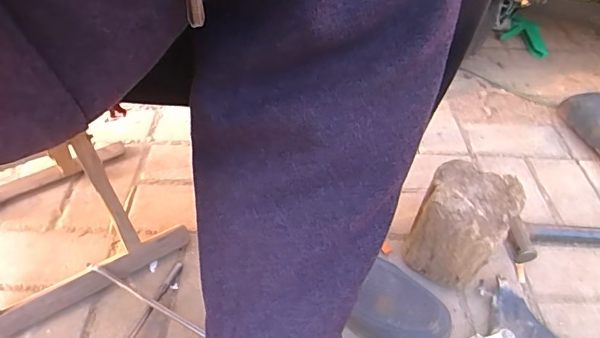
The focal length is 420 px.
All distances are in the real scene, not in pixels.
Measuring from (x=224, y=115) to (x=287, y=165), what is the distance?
43mm

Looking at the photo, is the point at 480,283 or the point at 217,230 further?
the point at 480,283

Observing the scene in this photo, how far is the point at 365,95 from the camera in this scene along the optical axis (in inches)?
7.85

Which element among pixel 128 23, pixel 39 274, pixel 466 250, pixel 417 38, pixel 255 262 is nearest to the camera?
pixel 128 23

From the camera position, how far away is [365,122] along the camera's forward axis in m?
0.204

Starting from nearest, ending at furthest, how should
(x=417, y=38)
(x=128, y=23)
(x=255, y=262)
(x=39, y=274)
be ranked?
(x=128, y=23)
(x=417, y=38)
(x=255, y=262)
(x=39, y=274)

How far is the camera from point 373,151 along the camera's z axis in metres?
0.209

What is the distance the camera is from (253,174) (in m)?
0.224

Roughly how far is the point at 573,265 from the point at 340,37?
65.0 centimetres

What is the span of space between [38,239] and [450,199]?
0.590 m

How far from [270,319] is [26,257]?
529mm

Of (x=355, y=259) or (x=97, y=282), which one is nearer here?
(x=355, y=259)

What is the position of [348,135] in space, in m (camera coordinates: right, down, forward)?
(0.023, -0.016, 0.203)

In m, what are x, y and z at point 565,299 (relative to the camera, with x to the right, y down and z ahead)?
(0.382, 0.189, 0.604)

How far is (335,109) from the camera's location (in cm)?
20.0

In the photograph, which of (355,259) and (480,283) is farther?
(480,283)

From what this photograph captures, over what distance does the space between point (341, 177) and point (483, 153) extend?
0.700m

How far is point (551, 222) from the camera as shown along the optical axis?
70.8cm

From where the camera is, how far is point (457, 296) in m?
0.594

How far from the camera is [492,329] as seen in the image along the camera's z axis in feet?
1.770

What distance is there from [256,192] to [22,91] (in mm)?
111

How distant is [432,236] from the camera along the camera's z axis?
54.5cm

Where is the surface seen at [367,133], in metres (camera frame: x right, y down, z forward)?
(0.032, -0.017, 0.205)
